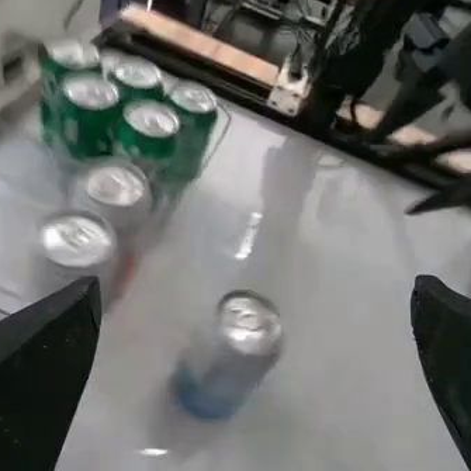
Q1. Let's figure out how wide the silver-topped can near (110, 191) is. In inches, please. Number only.
A1. 2.6

Q2. Give me the depth of the green can near (89, 97). In inches, please. Number only.
A2. 17.5

Q3. How far are the green can near (89, 97) and the silver-topped can near (110, 191) from each other, in inches? Number only.
A3. 5.1

